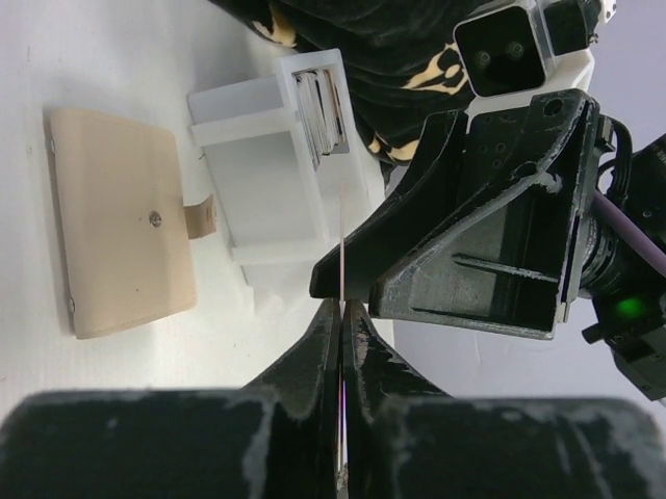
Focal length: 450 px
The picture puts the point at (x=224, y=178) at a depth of 12.5 in.
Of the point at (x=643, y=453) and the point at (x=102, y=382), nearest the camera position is the point at (x=643, y=453).
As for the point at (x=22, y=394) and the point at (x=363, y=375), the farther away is the point at (x=22, y=394).
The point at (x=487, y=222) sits 6.6 in from the camera.
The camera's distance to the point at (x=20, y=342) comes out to 7.4 in.
